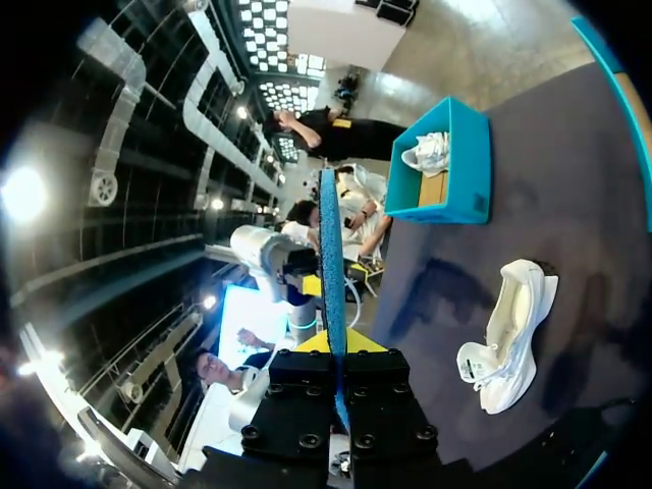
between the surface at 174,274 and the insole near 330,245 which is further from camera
The surface at 174,274.
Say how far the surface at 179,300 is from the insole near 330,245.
6.94 meters.
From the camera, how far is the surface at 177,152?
3.72 meters.
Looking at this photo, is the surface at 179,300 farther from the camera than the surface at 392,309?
Yes.
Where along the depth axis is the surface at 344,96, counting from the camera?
6.03 meters.
